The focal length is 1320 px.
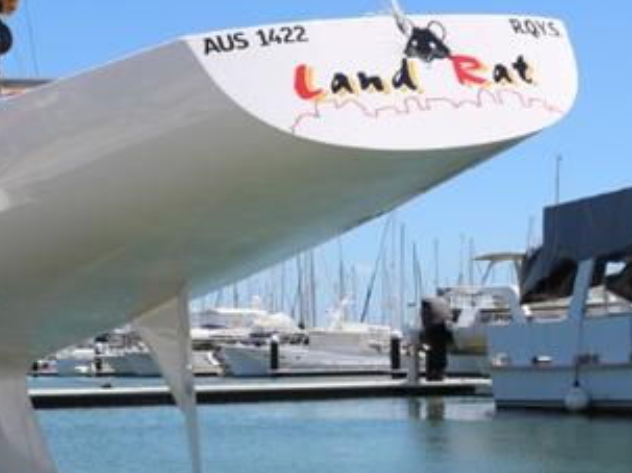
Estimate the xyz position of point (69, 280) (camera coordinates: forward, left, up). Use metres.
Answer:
(6.07, 1.13, -0.20)

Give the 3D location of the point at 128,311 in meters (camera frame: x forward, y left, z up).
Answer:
(6.97, 0.99, -0.40)

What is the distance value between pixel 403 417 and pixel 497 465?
13573 mm

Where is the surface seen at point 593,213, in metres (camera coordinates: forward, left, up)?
(31.74, -6.63, 0.54)

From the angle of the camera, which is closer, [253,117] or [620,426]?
[253,117]

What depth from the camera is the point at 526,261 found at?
117ft

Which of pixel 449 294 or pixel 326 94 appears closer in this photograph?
pixel 326 94

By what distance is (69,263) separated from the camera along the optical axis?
5806 millimetres

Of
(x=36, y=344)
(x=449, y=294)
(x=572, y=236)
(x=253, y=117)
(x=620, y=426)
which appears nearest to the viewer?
(x=253, y=117)

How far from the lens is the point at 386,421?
1229 inches

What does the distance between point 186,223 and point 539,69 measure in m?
1.55

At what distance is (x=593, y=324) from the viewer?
31.3 m

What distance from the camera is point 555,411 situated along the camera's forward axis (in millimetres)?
32061

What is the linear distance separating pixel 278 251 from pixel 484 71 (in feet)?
5.91

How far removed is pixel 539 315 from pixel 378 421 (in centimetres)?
1405

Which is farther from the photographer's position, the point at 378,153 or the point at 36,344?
the point at 36,344

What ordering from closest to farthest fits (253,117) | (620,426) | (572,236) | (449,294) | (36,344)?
(253,117) < (36,344) < (620,426) < (572,236) < (449,294)

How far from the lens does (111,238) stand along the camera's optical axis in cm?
550

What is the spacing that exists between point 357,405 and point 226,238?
110ft

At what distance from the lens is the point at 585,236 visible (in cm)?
3181

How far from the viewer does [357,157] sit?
461 centimetres

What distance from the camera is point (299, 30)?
4.55 meters

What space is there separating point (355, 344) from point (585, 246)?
47.7 m
